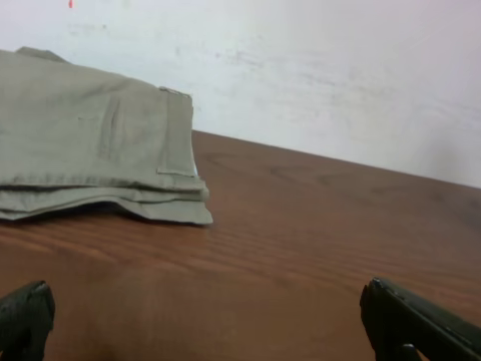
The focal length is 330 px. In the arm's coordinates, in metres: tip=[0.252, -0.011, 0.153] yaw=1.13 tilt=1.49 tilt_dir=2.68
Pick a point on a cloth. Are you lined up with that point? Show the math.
Cloth: pixel (67, 136)
Where the gripper would land, going straight down: below the picture
Error right in the picture ≈ -0.135 m
Error up in the picture ≈ 0.263 m
Picture right, in the arm's axes = (cos(yaw), sin(yaw)) = (cos(1.13), sin(1.13)) = (0.427, 0.904)
Picture up, in the arm's axes = (-sin(yaw), cos(yaw)) = (-0.904, 0.427)
Move = error right × picture right + error up × picture up = -0.135 × (0.427, 0.904) + 0.263 × (-0.904, 0.427) = (-0.295, -0.010) m
Target = tip + move = (0.252, -0.011) + (-0.295, -0.010) = (-0.043, -0.021) m
Length of the move = √((-0.295)² + (-0.010)²) = 0.295 m
Lined up (within 0.02 m)? 0.295 ≥ 0.02, so no
